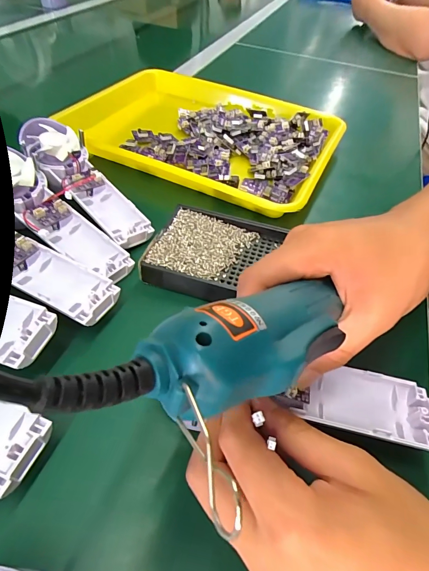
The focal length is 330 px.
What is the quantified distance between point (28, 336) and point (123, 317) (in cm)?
7.5

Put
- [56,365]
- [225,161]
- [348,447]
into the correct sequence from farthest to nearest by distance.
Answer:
[225,161] → [56,365] → [348,447]

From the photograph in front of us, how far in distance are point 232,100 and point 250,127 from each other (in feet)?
0.334

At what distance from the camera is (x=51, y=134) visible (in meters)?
0.348

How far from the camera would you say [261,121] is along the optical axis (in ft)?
1.489

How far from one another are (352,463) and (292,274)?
95mm

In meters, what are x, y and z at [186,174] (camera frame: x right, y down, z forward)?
(-0.030, -0.119, 0.359)

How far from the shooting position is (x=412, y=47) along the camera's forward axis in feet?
2.483

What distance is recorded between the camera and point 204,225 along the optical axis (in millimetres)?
316

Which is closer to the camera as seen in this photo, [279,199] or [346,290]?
[346,290]

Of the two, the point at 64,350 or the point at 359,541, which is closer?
the point at 359,541

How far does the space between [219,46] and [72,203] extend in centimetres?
69.8

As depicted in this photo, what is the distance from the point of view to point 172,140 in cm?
43.3

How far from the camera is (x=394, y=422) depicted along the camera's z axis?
214mm

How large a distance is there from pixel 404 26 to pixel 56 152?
837 millimetres

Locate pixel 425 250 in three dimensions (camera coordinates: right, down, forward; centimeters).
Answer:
(11.9, -2.0, 18.9)

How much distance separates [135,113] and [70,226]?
30.8 centimetres

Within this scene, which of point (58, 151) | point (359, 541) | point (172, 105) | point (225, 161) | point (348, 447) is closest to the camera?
point (359, 541)

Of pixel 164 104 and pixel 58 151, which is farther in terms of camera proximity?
pixel 164 104

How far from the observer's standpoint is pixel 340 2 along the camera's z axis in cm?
108.2

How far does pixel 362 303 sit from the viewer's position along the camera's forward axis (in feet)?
0.605

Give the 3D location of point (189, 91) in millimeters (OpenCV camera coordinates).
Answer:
(-40, -309, 532)

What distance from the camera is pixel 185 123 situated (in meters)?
0.455
